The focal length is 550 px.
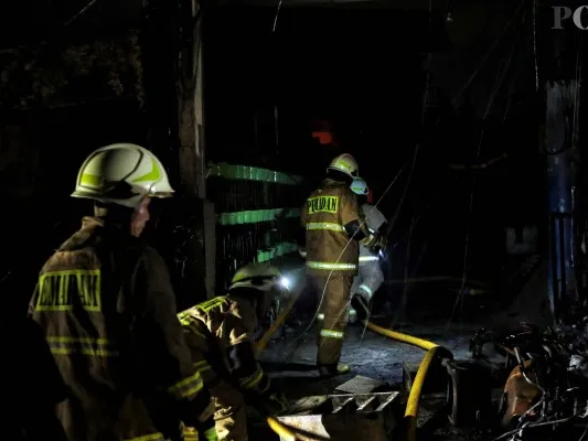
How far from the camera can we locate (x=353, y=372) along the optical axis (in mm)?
7289

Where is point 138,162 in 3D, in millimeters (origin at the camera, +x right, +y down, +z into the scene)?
(-904, -337, 3266)

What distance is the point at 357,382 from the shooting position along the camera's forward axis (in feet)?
19.1

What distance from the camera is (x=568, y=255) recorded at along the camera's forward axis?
10625mm

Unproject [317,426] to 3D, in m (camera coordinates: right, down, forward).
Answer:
(0.17, 1.48, 3.97)

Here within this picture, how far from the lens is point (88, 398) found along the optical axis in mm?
2915

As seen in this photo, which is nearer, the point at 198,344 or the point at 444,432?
the point at 198,344

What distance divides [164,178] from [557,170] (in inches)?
398

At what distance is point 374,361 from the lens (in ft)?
25.5

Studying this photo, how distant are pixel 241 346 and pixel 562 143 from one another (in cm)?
948

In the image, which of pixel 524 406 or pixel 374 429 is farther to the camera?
pixel 524 406

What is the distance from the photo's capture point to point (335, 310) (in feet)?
23.0

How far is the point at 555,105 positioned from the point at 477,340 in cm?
613

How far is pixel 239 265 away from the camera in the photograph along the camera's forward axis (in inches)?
342

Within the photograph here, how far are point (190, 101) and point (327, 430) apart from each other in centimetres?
378

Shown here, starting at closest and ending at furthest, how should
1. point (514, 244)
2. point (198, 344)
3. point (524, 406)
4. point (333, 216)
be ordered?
point (198, 344), point (524, 406), point (333, 216), point (514, 244)

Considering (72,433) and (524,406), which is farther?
(524,406)

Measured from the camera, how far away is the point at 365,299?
9.61m

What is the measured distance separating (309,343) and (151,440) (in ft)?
19.6

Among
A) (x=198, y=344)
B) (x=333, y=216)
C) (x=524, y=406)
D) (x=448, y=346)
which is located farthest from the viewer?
(x=448, y=346)

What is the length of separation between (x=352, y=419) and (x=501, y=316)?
776cm

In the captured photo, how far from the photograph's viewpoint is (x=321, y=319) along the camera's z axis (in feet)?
23.5

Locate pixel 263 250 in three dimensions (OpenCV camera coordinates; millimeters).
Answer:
(-539, 532, 9744)
